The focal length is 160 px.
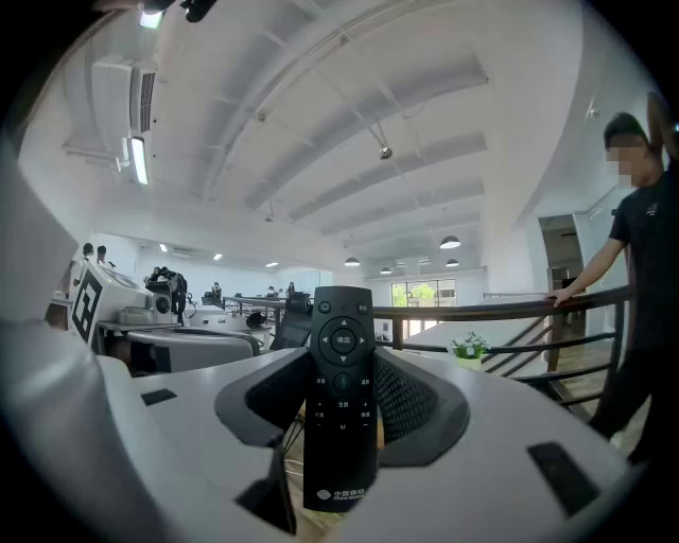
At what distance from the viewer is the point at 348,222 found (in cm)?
502.6

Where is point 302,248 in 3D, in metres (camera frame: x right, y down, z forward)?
(-1.299, -0.785, 5.319)

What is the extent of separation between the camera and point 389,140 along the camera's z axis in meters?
2.351

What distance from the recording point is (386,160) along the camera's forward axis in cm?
283.4

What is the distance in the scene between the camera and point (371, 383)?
0.299 ft

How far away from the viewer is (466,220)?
4.032 m

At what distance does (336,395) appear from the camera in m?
0.088

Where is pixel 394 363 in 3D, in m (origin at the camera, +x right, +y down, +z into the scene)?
(0.028, 0.049, 0.078)

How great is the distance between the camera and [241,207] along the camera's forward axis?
393.6 cm

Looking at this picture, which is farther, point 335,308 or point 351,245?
point 351,245

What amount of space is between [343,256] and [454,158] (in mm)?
4583

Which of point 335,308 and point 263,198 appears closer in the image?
point 335,308

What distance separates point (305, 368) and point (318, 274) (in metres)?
5.643

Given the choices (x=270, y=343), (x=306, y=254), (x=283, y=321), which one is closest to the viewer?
(x=283, y=321)

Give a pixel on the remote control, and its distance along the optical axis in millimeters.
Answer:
[343, 403], 85 millimeters

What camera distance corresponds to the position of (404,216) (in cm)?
443.1

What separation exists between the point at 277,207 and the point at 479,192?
17.446 ft

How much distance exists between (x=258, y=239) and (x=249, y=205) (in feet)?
3.343
